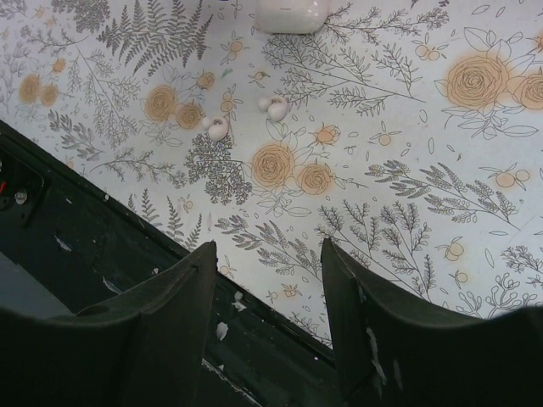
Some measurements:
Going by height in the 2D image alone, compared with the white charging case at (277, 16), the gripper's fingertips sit lower.
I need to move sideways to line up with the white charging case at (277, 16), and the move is 0.6 cm right.
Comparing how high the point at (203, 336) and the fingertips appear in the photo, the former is lower.
